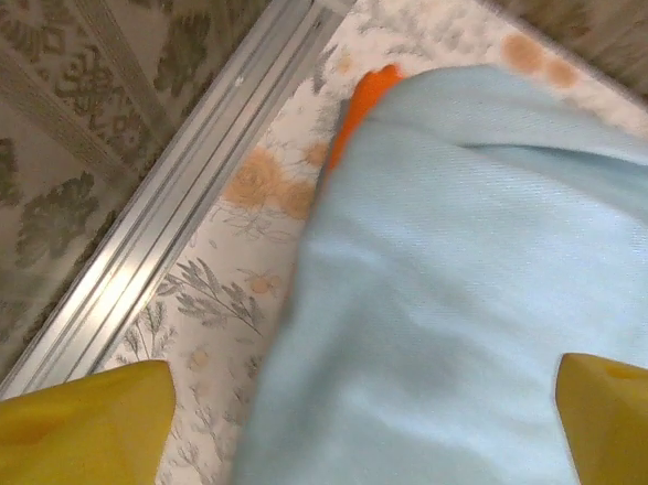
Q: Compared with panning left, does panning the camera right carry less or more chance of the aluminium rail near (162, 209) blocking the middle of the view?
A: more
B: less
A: B
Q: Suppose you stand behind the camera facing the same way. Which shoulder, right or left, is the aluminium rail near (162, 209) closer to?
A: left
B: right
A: A
